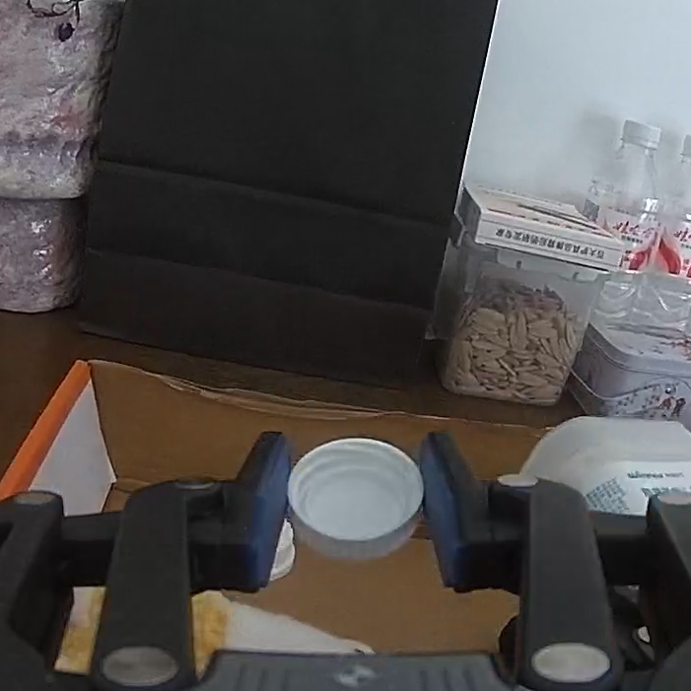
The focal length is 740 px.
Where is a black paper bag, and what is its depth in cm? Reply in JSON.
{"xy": [294, 125], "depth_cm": 49.3}
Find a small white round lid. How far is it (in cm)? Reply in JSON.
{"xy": [355, 500], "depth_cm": 12.6}
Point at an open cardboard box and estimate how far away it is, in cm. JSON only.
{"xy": [205, 411], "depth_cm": 34.4}
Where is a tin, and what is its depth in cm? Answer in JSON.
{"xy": [644, 377], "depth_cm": 52.9}
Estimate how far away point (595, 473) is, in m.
0.175
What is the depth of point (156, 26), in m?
0.472
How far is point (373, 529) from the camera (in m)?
0.122
